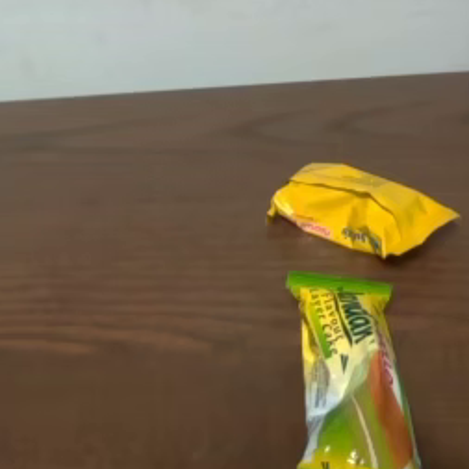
Operator: If you kept only the pixel columns with index above width / 2, would the green packet at (360, 460) still be visible?
Options: yes | no
Robot: yes
Operator: Turn the image upside down: which of the green packet at (360, 460) or the yellow Apollo packet at (353, 208) would now appear lower?
Options: the green packet | the yellow Apollo packet
Robot: the yellow Apollo packet
Operator: If you rotated this photo by 180 degrees, would the yellow Apollo packet at (353, 208) be the lower of the two, compared with the green packet at (360, 460)?
Options: no | yes
Robot: yes
Operator: Someone sharing the camera's viewpoint is told to glance toward the green packet at (360, 460). With 12 o'clock straight ahead, should they glance nearer 3 o'clock or 9 o'clock?
Options: 3 o'clock | 9 o'clock
Robot: 3 o'clock
Operator: If the camera's view of one object were obstructed by the other after lining them up, which would be getting obstructed, the yellow Apollo packet at (353, 208) or the green packet at (360, 460)?
Options: the yellow Apollo packet | the green packet
Robot: the yellow Apollo packet
